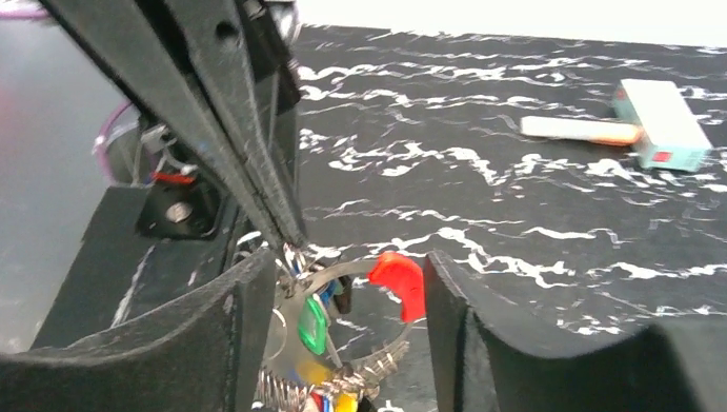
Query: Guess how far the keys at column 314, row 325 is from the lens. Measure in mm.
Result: about 180 mm
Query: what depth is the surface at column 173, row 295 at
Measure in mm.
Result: about 363 mm
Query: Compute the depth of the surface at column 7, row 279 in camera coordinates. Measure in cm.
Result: about 36.5 cm
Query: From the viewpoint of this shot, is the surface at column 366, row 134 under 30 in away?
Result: yes
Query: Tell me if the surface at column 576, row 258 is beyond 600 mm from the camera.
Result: no
